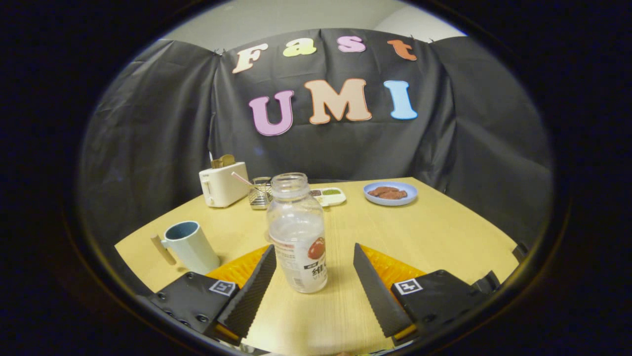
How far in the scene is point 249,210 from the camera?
0.49 m

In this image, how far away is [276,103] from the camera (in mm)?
839

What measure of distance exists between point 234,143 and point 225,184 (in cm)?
57.2

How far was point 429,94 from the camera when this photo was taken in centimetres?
63.0

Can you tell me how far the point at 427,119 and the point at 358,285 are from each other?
0.93 metres

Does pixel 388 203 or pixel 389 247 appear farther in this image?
pixel 388 203

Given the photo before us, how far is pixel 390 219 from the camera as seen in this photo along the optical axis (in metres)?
0.37

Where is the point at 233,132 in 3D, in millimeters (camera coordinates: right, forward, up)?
(-583, 929, 401)

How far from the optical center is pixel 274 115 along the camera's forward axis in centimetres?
86.0

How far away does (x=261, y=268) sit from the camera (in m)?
0.10

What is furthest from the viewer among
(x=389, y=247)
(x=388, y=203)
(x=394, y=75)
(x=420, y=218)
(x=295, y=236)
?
(x=394, y=75)

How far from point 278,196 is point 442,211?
0.44m

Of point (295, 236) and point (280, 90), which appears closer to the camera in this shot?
point (295, 236)

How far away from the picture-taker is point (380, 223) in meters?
0.35

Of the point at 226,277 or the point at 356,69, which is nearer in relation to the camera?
the point at 226,277

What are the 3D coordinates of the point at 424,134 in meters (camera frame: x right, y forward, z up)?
(0.577, 0.716, 0.312)

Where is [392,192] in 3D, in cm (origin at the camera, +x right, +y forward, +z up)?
(24.5, 51.1, -3.2)

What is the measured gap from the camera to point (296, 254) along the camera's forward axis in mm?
145

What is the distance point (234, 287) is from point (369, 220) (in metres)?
0.35

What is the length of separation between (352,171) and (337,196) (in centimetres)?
40.0

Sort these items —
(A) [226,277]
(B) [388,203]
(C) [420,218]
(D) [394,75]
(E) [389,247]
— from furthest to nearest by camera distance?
(D) [394,75], (B) [388,203], (C) [420,218], (E) [389,247], (A) [226,277]

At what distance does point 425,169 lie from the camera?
766 millimetres

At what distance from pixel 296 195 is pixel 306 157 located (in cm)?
76.5
